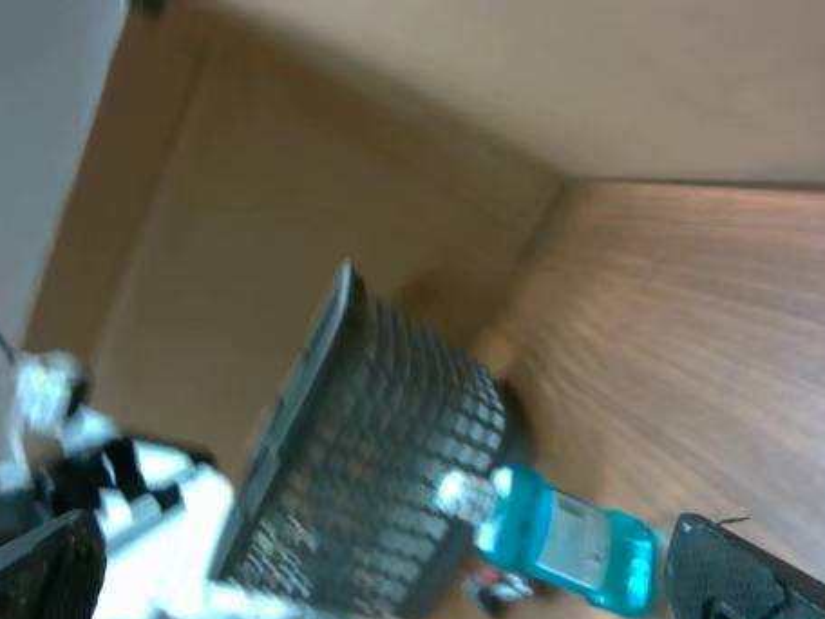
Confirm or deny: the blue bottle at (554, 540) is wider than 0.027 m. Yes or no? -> Yes
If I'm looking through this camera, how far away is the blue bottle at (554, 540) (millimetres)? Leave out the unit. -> 421
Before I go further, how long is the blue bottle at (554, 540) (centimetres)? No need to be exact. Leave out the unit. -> 17
